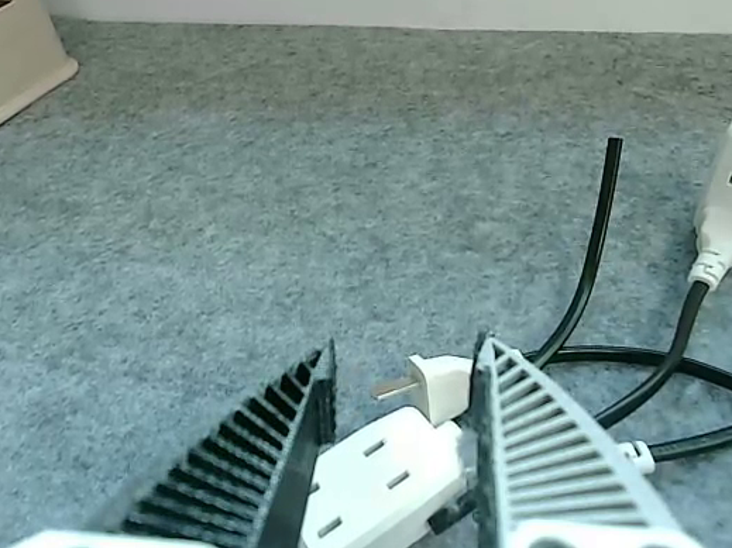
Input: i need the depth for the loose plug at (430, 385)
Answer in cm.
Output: Close to 19.2 centimetres.
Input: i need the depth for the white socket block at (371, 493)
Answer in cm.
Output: Close to 16.9 centimetres.
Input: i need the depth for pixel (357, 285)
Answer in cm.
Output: Close to 25.2 centimetres.
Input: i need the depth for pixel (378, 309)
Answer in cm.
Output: Close to 24.2 centimetres.
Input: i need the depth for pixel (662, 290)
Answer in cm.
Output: Close to 23.1 centimetres.
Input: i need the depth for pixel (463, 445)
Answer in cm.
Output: Close to 18.4 centimetres.
